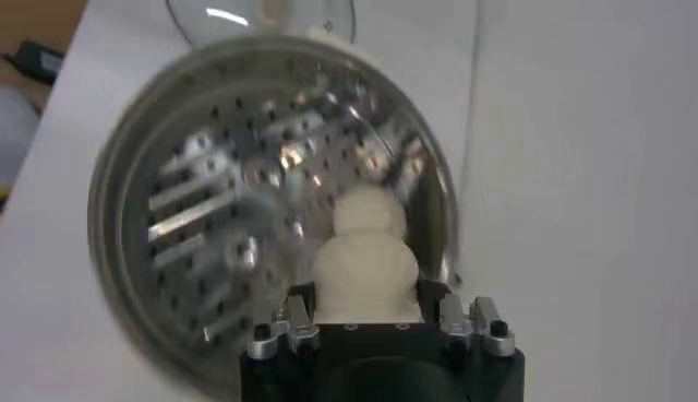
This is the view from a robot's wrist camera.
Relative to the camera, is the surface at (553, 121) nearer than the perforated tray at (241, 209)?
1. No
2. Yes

1.

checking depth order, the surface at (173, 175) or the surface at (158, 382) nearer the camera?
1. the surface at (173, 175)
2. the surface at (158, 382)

1.

